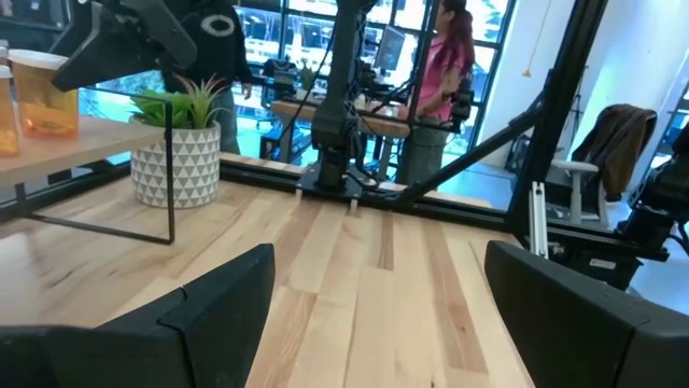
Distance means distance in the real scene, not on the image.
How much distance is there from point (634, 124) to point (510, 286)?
7.809 ft

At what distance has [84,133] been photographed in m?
0.333

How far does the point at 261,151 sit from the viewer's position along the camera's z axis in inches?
99.82

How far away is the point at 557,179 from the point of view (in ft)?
6.980

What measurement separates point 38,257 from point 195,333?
44.4 cm

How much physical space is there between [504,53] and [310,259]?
4.100 metres

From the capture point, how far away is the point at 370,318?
37.4 cm

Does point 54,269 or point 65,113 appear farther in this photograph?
point 54,269

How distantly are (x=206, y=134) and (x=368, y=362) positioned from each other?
0.400m

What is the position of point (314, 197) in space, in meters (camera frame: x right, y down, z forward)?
(-0.064, 0.001, 0.675)

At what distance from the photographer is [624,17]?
326.9cm

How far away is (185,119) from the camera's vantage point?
20.62 inches

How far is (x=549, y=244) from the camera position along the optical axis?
2.159 ft

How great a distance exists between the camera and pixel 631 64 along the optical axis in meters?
3.282

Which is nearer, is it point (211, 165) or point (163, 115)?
point (163, 115)

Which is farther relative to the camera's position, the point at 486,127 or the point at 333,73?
the point at 486,127

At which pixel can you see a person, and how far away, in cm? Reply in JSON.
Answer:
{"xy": [440, 65], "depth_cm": 193.7}

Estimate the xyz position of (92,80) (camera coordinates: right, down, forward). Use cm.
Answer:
(-21.5, -9.8, 28.9)
